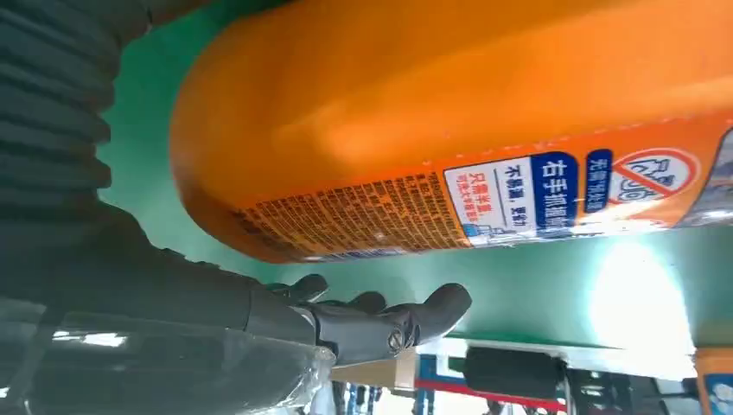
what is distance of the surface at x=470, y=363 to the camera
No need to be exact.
about 971 millimetres
